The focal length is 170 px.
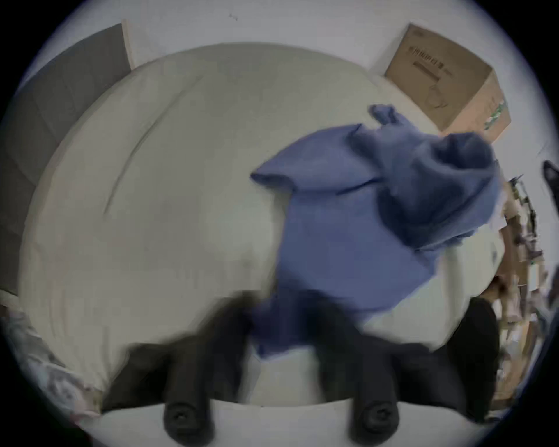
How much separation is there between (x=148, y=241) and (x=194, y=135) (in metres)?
0.15

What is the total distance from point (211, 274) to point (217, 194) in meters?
0.08

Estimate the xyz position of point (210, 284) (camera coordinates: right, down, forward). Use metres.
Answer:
(-0.057, 0.049, 0.123)

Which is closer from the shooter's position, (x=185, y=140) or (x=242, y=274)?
(x=242, y=274)

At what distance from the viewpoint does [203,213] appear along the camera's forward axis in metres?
0.15

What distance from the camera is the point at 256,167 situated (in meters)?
0.18

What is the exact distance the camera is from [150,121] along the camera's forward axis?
19.4cm

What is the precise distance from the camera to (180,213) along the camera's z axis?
0.14 meters

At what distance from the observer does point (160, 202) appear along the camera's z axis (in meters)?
0.14

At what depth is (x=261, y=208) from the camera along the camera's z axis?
16.0cm

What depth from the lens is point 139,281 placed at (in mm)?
107

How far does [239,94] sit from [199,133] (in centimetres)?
15.5

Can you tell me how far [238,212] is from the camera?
154mm

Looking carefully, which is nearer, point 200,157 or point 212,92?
point 200,157

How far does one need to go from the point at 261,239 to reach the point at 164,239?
0.303 feet

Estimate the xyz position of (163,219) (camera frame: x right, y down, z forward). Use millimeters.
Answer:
(-113, -5, 136)

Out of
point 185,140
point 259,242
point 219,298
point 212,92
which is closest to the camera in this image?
point 219,298

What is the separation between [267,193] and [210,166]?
7.4 cm

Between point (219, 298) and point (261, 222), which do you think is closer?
point (219, 298)

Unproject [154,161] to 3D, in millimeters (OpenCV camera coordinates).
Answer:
(-158, -79, 160)

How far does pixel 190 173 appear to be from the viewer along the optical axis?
0.16 metres

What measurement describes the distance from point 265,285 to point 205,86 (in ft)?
1.39

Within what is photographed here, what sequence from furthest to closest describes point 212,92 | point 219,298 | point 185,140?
point 212,92 > point 185,140 > point 219,298
